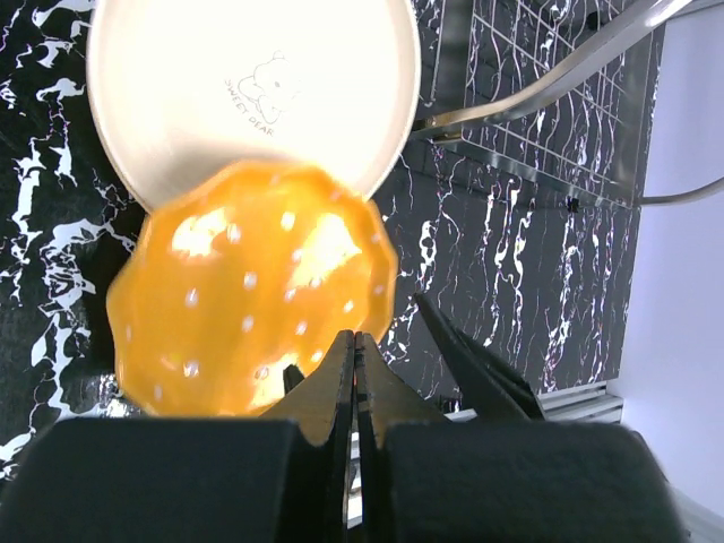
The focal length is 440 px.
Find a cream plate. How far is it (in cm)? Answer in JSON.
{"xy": [205, 85], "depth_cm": 26.8}
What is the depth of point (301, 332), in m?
0.322
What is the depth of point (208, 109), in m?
0.272
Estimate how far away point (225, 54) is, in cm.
27.1
